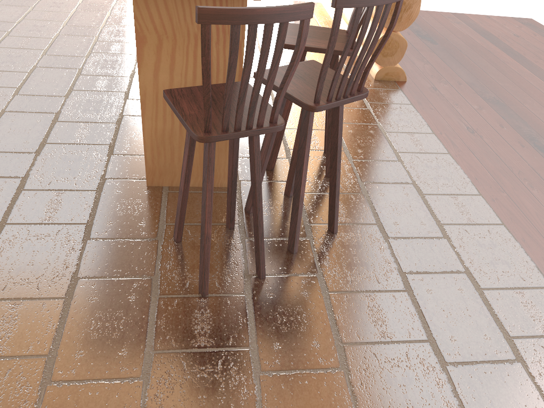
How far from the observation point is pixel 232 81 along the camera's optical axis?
160cm

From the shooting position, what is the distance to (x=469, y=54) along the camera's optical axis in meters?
5.44

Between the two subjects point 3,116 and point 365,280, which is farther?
point 3,116

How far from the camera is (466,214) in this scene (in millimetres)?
2957

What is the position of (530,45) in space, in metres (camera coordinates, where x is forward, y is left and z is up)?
(5.96, -3.27, 2.00)

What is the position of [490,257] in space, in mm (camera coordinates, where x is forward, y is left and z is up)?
(2654, -1231, -301)

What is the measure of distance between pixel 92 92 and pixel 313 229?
2228 mm

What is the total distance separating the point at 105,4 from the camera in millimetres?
5560

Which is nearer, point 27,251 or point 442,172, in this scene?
point 27,251

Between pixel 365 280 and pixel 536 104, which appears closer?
pixel 365 280

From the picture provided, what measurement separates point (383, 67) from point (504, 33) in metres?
2.88

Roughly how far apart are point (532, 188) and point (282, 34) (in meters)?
2.51

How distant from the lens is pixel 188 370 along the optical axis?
1913 mm

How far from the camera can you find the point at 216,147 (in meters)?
2.75

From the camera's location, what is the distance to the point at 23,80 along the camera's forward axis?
3797 millimetres

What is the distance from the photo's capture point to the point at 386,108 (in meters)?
4.06

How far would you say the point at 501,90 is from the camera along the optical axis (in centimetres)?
467

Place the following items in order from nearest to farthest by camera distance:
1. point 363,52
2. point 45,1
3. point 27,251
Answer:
point 363,52, point 27,251, point 45,1

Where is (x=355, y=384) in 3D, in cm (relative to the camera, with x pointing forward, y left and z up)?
(194, -34, -74)

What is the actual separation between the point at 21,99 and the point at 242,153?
1.77 m

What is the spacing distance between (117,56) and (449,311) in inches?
143

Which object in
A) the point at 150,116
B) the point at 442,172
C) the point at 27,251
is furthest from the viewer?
the point at 442,172

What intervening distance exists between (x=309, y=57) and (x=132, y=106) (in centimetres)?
206
